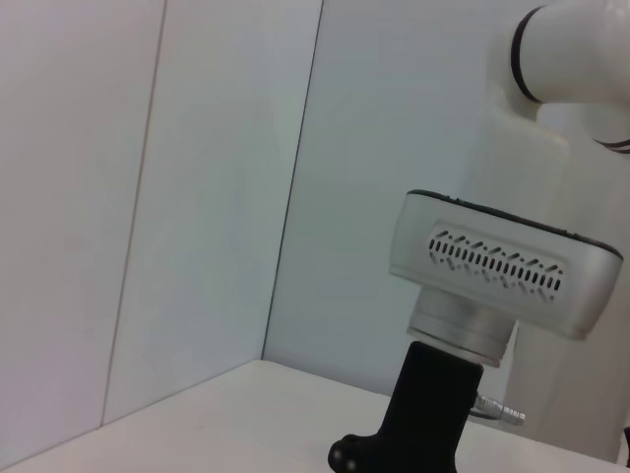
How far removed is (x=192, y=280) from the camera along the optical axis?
0.772 meters

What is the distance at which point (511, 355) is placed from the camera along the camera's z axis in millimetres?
914

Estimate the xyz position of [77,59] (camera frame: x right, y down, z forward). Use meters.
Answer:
(-0.200, -0.156, 0.525)

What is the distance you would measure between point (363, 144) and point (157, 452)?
0.558 m

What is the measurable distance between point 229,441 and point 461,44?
2.137 ft

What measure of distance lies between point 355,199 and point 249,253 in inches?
7.78

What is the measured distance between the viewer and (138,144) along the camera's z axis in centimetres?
62.1

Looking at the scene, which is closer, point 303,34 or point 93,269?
point 93,269

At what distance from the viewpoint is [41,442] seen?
0.582 m

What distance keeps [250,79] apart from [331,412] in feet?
1.540

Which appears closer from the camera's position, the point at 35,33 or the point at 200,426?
the point at 35,33

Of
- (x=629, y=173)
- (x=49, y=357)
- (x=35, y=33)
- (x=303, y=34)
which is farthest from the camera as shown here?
(x=629, y=173)

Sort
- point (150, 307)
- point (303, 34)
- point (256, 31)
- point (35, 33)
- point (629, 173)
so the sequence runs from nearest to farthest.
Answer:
point (35, 33) < point (150, 307) < point (256, 31) < point (303, 34) < point (629, 173)

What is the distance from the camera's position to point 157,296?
70.8 cm

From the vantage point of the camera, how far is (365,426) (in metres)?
0.807

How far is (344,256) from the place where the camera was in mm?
980

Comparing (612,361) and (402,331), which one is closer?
(402,331)

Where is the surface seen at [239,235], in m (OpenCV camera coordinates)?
(-0.100, -0.007, 0.869)

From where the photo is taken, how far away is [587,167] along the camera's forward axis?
68.54 inches

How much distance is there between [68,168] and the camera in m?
0.540

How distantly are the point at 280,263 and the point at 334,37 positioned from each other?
379 mm

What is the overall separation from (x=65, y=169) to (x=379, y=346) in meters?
0.589

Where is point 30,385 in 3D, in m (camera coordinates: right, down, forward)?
(-0.253, 0.133, 0.551)
